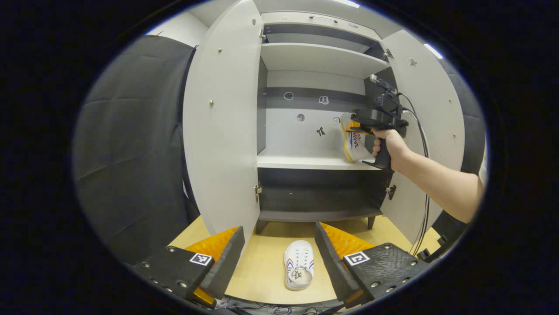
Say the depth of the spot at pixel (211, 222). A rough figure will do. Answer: 16cm.
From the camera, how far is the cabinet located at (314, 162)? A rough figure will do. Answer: 37cm.
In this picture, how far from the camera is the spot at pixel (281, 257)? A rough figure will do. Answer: 36cm.
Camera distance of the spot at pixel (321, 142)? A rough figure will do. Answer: 63cm.
